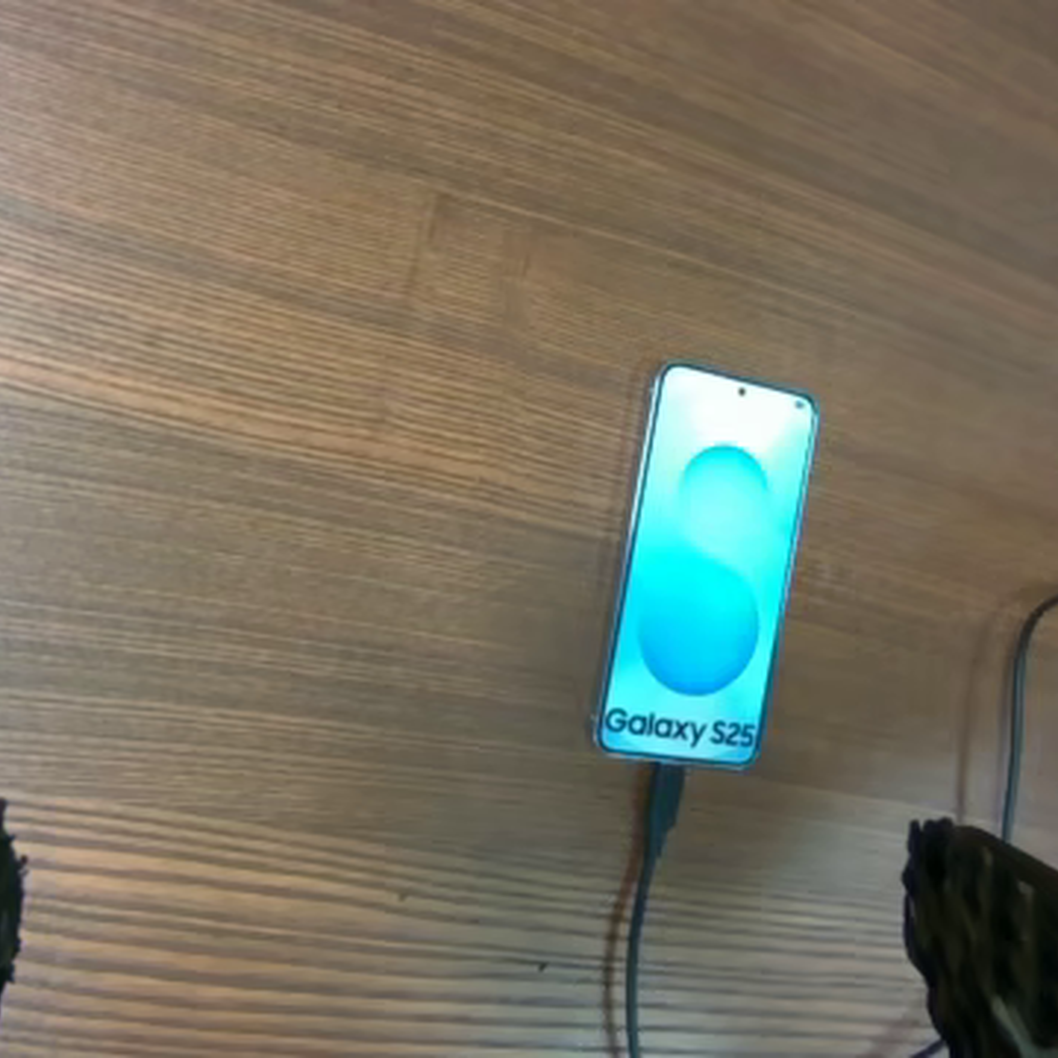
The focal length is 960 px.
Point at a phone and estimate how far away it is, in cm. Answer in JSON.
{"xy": [724, 471], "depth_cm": 35.9}
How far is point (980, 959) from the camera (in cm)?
8.7
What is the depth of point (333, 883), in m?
0.327
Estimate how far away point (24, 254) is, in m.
0.288
